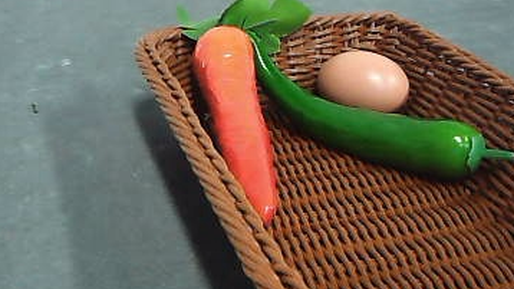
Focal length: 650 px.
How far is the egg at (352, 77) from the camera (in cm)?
41.9
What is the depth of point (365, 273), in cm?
30.9
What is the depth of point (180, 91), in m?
0.352
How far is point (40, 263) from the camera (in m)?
0.330
